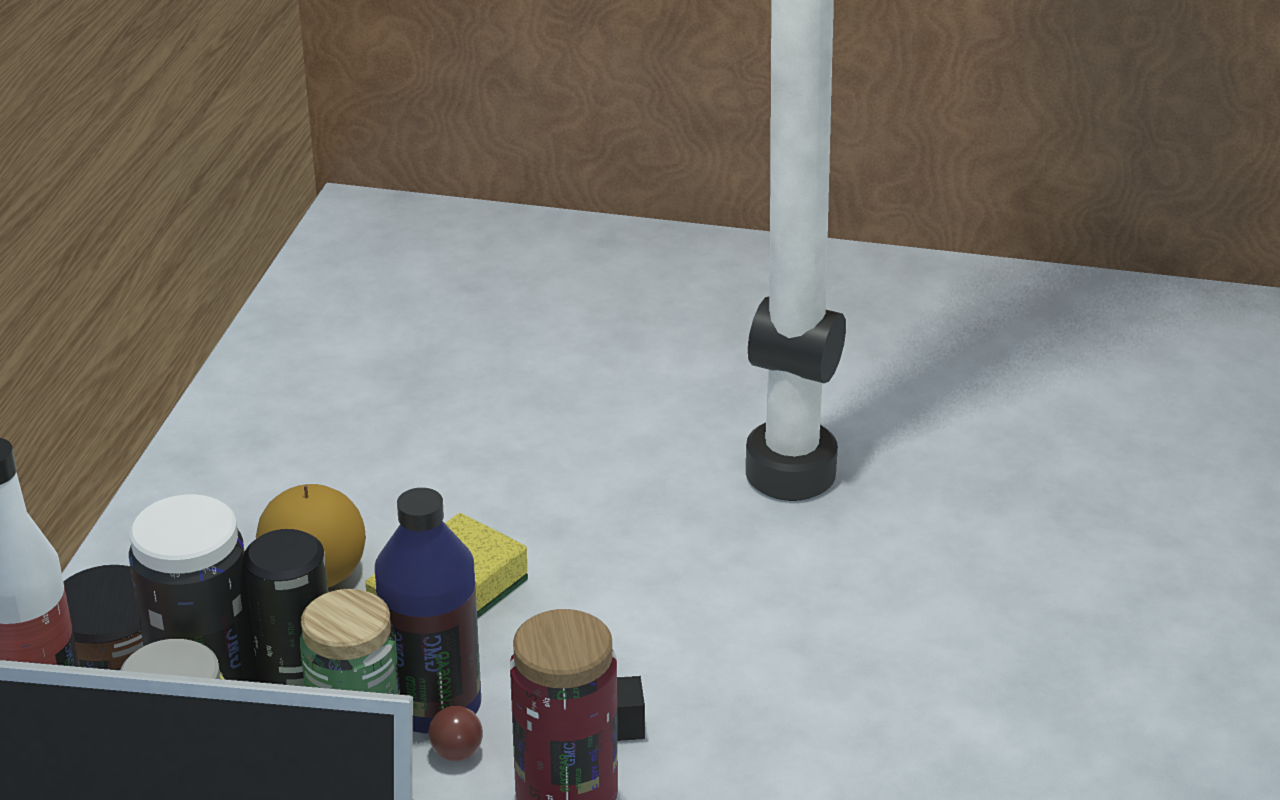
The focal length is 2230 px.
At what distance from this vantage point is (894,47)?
1.942m

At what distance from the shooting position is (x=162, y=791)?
1.284 m

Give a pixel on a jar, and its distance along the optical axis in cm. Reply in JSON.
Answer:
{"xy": [564, 708], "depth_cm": 138.3}

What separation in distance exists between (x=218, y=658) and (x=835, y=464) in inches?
20.34

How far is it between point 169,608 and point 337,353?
485mm

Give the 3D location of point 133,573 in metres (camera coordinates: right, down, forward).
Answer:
(-0.331, 0.113, 1.461)

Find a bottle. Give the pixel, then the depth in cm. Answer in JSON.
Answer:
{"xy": [431, 608], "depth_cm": 146.0}

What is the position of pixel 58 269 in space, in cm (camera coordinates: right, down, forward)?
(-90.4, -20.3, 347.4)

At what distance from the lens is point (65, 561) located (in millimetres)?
2883

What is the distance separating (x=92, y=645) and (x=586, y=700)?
1.270 ft

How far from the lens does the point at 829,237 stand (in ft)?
6.768

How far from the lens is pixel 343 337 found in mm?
1926

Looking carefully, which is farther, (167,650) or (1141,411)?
(1141,411)

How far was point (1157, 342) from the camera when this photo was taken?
1920 mm

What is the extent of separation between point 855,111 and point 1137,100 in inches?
9.63

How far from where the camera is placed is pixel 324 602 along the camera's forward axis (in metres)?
1.451

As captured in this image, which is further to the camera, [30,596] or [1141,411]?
[1141,411]

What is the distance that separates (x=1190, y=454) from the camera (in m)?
1.786
